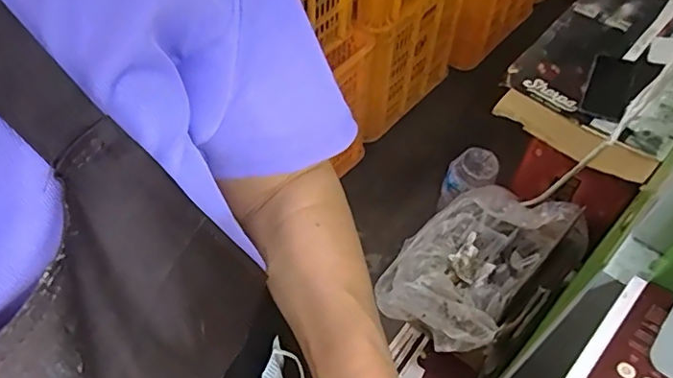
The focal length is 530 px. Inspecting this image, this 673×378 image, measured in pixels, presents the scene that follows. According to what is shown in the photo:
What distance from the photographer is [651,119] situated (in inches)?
41.03

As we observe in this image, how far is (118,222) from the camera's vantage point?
0.19 meters

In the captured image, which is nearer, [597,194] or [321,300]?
[321,300]

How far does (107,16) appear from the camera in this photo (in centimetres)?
17.8

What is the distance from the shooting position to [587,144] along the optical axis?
3.519 ft

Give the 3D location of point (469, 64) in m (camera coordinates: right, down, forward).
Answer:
(0.426, -0.397, 1.825)

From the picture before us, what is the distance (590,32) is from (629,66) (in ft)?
0.53

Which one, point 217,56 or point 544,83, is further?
point 544,83

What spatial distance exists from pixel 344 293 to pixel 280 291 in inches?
1.89

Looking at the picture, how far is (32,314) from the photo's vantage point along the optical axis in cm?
14.3

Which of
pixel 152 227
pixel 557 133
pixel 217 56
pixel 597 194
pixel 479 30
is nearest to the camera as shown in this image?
pixel 152 227

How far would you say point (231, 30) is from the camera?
0.23 metres

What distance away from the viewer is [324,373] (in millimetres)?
266

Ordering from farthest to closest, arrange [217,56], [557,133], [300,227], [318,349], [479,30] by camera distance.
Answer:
[479,30] → [557,133] → [300,227] → [318,349] → [217,56]

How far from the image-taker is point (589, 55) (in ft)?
3.99

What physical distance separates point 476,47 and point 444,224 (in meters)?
0.84

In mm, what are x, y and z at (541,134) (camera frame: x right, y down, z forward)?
(390, -100, 1079)

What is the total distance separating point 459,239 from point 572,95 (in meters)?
0.36

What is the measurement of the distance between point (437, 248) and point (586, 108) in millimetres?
392

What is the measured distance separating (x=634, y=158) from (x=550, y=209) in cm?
17.0

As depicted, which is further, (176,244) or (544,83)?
(544,83)

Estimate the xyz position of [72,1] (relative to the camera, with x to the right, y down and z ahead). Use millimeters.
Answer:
(-85, -60, 171)

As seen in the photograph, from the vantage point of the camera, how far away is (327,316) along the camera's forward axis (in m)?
0.28
